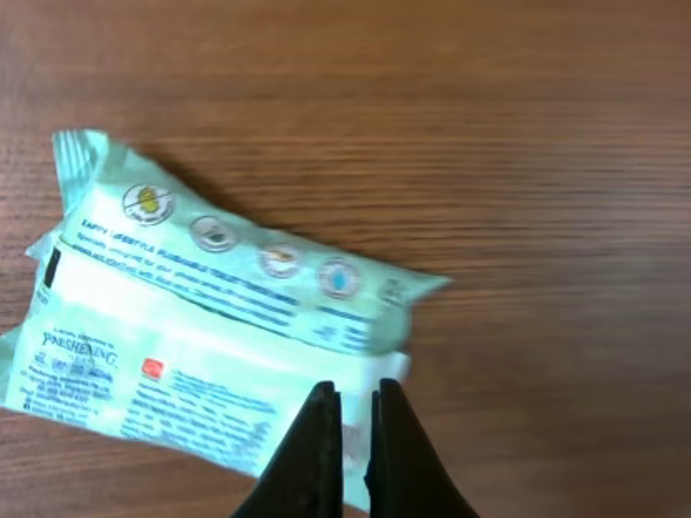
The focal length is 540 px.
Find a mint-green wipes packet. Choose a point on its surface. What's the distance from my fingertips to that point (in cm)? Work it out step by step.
Where the fingertips would meet: pixel (356, 411), depth ≈ 9.5 cm
Mint-green wipes packet: pixel (195, 319), depth ≈ 14.9 cm
Ahead = object depth - fingertip depth = 14.9 - 9.5 = 5.4 cm
Right of the fingertips ≈ -4.5 cm
Down from the fingertips ≈ -0.6 cm
Distance = sqrt(ahead^2 + right^2 + down^2) = sqrt(5.4^2 + (-4.5)^2 + (-0.6)^2) = 7.1 cm
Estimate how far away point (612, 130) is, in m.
0.204
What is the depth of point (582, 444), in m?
0.203
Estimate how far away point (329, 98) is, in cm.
18.4
